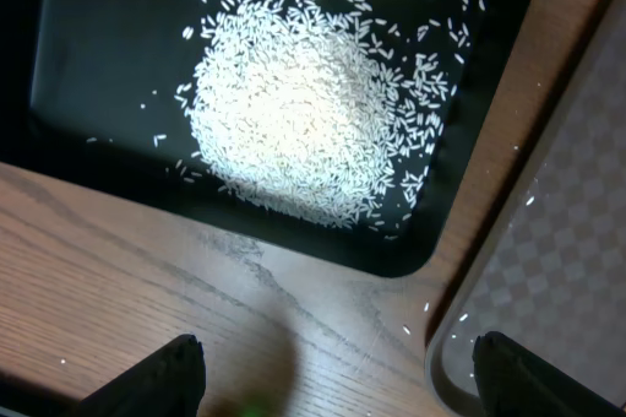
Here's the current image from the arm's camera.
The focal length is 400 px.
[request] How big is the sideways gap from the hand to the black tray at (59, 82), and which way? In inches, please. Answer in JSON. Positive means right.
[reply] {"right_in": -6.7}
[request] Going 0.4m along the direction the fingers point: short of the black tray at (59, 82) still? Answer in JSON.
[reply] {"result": false}
